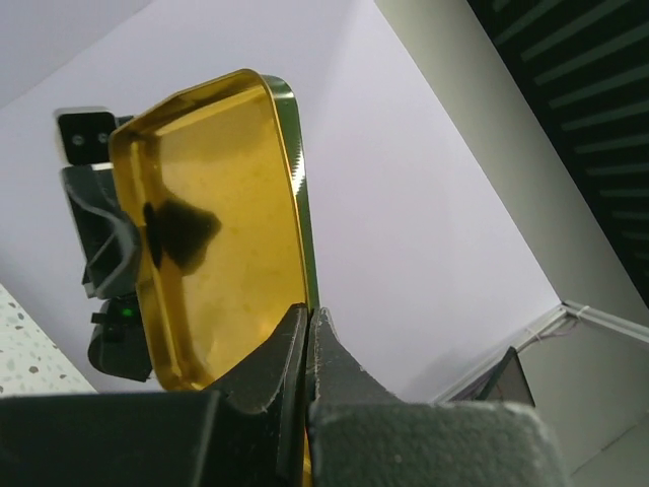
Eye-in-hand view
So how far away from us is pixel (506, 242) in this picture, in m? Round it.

It's roughly 0.88 m from the lens.

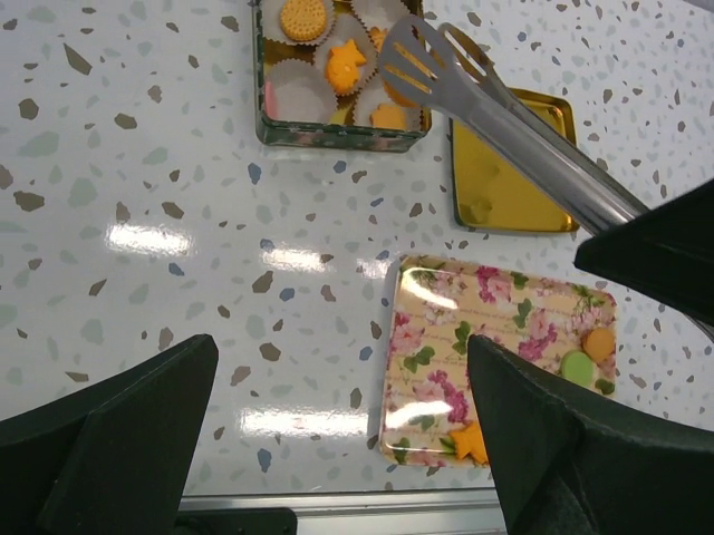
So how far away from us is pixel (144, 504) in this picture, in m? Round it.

It's roughly 0.10 m from the lens.

